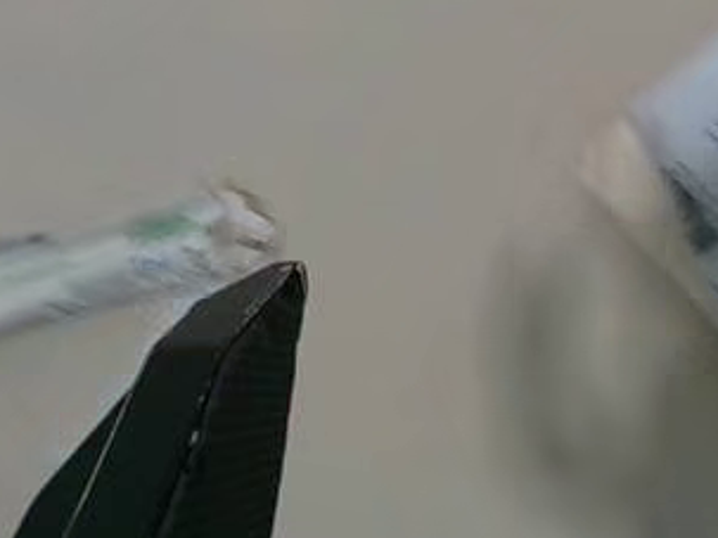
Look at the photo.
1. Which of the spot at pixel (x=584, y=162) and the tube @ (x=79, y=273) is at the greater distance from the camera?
the tube @ (x=79, y=273)
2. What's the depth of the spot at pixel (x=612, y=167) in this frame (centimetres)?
27.5cm
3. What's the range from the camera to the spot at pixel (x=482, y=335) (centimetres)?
28.6cm
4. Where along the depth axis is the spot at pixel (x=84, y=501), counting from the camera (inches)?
3.0in
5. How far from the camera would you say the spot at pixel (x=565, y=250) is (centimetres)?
27.9cm
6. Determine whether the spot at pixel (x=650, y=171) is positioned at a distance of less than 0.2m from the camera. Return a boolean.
false
